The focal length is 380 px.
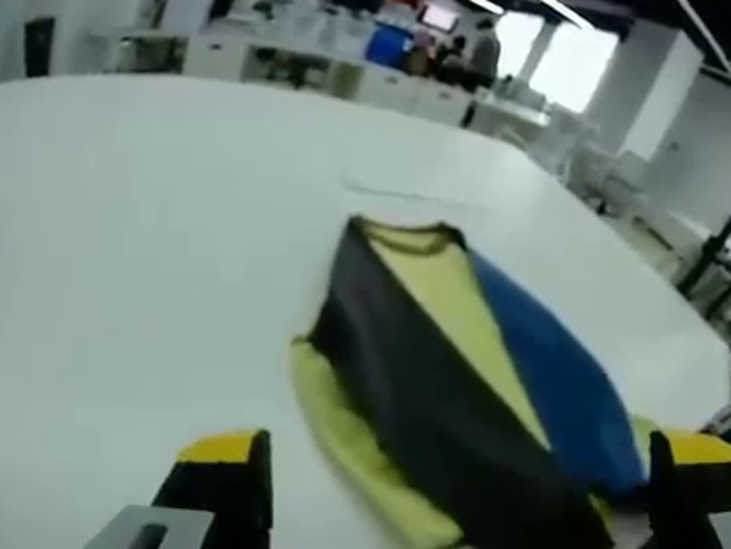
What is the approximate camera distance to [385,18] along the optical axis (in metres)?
7.484

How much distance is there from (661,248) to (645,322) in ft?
15.268

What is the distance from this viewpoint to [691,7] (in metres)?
1.860

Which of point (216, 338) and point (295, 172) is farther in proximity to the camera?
point (295, 172)

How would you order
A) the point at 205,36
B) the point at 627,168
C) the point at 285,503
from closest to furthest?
the point at 285,503
the point at 205,36
the point at 627,168

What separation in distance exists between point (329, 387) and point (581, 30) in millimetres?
7505

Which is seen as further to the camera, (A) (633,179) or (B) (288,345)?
(A) (633,179)

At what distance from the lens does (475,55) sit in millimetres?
4162

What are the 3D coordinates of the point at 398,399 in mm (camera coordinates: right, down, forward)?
(21, 92, 265)

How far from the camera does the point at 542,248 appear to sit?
23.85 inches

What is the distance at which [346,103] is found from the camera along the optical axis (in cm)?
103.0

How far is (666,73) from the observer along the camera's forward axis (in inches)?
106.57

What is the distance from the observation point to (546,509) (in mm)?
203

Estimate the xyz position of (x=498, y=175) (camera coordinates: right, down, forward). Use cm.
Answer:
(32.6, -25.1, 87.3)

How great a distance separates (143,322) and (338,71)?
3.191 metres

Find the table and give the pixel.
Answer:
[90,269]

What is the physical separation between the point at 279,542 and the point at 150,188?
1.438ft

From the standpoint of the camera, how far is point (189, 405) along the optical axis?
0.238 meters
